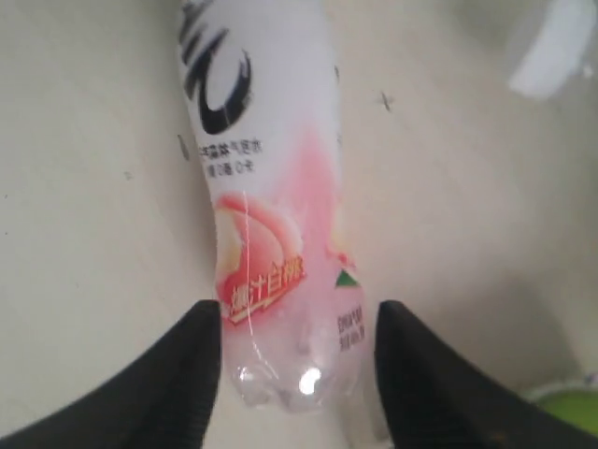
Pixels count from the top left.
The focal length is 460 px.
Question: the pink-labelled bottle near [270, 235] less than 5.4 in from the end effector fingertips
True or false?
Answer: true

